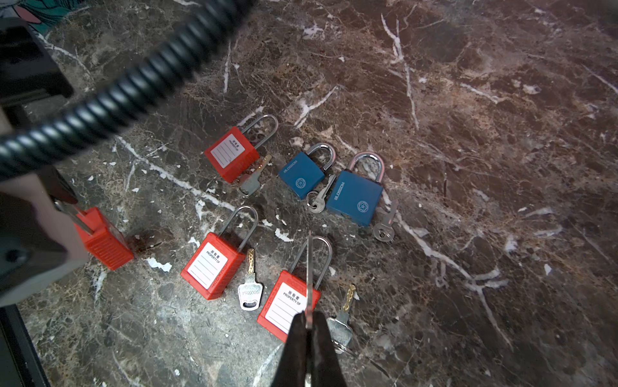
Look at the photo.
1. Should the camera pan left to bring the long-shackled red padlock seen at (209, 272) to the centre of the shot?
yes
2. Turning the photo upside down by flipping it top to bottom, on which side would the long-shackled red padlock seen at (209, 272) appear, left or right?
left
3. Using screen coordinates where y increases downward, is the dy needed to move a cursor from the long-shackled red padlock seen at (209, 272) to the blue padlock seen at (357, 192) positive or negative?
negative
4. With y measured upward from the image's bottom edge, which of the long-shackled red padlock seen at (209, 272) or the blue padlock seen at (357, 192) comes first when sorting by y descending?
the blue padlock
